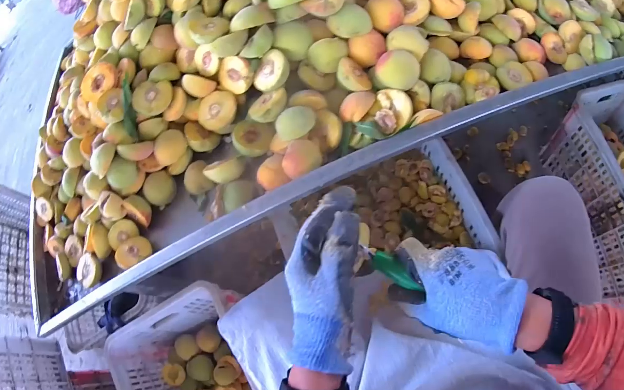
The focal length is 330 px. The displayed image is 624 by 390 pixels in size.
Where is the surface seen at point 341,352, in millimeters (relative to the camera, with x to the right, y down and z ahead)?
(24, 129, 248)

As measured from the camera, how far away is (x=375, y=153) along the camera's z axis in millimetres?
412

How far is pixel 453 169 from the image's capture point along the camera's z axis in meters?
0.57

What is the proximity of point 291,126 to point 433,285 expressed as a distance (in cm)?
29.6

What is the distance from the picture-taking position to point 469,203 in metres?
0.56

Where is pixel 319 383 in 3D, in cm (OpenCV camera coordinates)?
(0.5, 15.2, 23.5)

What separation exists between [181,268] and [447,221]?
71.0 centimetres

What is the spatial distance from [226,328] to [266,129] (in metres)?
0.31

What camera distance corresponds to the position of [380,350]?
38.9 centimetres

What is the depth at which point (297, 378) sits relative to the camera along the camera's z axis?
0.24m

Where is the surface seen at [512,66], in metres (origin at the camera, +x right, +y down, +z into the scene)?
(0.321, -0.226, 0.439)

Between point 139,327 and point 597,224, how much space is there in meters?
1.12

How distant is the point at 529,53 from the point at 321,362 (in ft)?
1.90

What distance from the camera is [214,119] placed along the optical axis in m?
0.49

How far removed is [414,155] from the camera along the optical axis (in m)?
0.68

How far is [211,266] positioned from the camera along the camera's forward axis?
2.915 feet

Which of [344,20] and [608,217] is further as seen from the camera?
[608,217]

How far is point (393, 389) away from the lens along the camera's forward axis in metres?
0.34

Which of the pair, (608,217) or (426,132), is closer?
(426,132)

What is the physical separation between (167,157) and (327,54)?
0.975 ft
